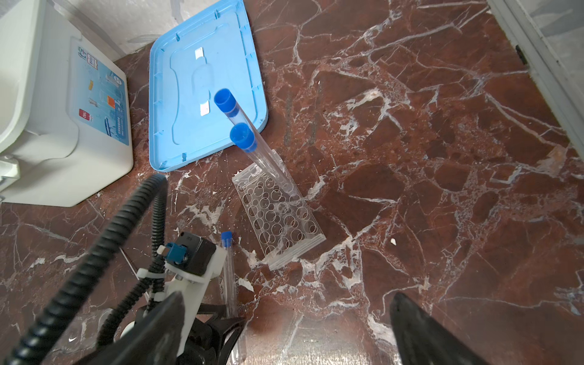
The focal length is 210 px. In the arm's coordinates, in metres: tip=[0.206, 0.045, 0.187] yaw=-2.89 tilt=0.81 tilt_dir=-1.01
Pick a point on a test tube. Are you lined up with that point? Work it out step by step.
Test tube: at (230, 285)
Going straight down, the gripper lands at: (327, 268)
Error right in the picture ≈ -0.141 m
Error up in the picture ≈ -0.023 m
Picture right, in the arm's axes = (cos(yaw), sin(yaw)) = (cos(-2.89), sin(-2.89)) = (-0.969, -0.249)
Picture up, in the arm's axes = (-sin(yaw), cos(yaw)) = (0.249, -0.969)
Move = error right · picture right + error up · picture up = -0.141 · (-0.969, -0.249) + (-0.023) · (0.249, -0.969) = (0.131, 0.057) m
New position = tip + move = (0.206, 0.045) + (0.131, 0.057) = (0.337, 0.102) m
Length of the move = √(0.131² + 0.057²) = 0.143 m
Lined up (within 0.02 m)? 0.143 ≥ 0.02, so no
